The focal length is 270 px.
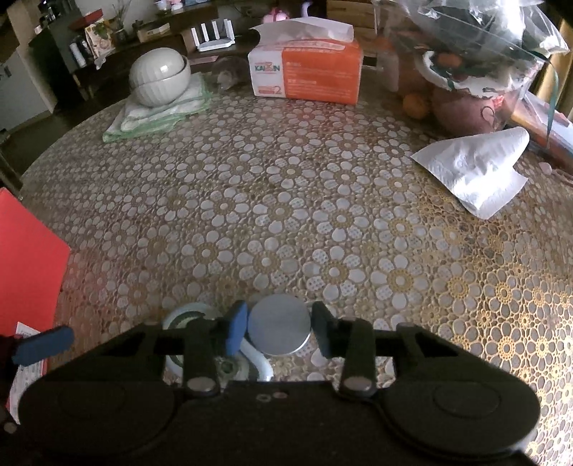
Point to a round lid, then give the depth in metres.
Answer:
(279, 328), 0.137 metres

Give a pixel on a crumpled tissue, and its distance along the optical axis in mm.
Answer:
[476,169], 200 mm

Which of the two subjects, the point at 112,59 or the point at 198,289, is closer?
the point at 198,289

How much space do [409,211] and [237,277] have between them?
149mm

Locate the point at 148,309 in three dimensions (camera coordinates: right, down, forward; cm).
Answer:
(-10.1, 5.0, 18.3)

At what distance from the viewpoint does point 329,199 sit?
21.7cm

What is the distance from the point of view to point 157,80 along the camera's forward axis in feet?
0.90

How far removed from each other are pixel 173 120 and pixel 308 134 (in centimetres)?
18.0

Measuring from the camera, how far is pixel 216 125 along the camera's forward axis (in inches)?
11.32

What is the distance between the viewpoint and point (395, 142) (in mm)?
247

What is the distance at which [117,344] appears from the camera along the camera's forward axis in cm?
6.9

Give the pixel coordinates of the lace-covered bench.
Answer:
(287,201)

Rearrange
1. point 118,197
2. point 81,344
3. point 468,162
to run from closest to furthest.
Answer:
point 81,344
point 468,162
point 118,197

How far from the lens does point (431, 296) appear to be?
0.17 metres

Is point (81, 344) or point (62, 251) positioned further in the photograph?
point (62, 251)

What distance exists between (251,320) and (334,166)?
16.1 cm

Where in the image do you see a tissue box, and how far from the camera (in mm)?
[308, 74], 258 mm

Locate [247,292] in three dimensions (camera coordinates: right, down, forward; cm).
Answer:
(-2.4, 3.4, 18.4)

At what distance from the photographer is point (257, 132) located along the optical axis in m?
0.27

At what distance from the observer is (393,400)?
47 millimetres

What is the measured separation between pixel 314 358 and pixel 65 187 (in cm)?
37.8
